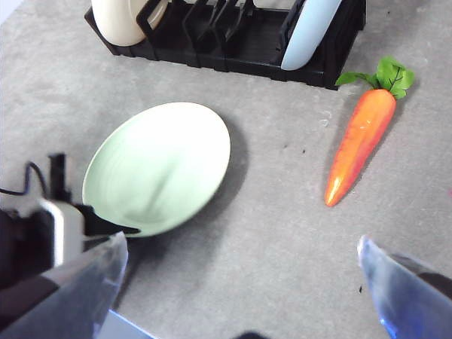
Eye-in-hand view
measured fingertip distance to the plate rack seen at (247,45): 42.5 cm
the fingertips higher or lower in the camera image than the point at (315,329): higher
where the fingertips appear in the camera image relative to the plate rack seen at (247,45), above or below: below
